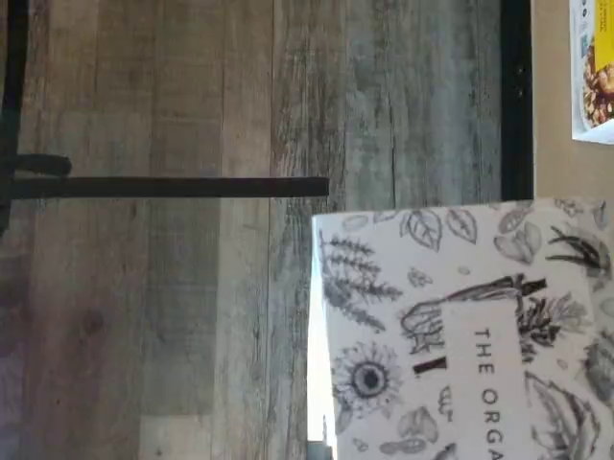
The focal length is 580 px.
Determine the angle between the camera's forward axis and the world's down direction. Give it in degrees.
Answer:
Approx. 8°
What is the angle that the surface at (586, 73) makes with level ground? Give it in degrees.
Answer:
Approx. 87°
